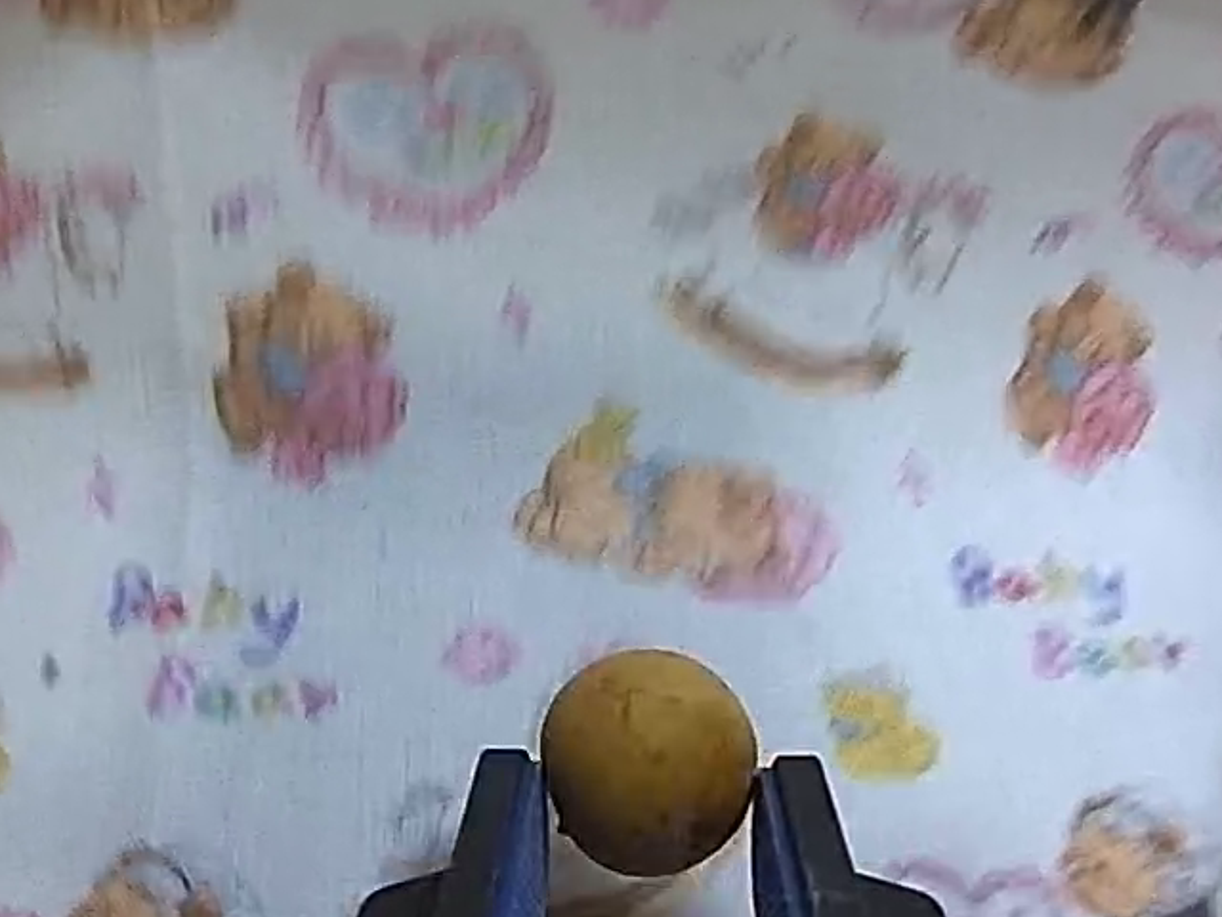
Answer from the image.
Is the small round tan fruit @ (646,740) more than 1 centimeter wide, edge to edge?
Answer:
Yes.
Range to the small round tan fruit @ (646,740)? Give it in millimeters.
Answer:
118 millimeters.
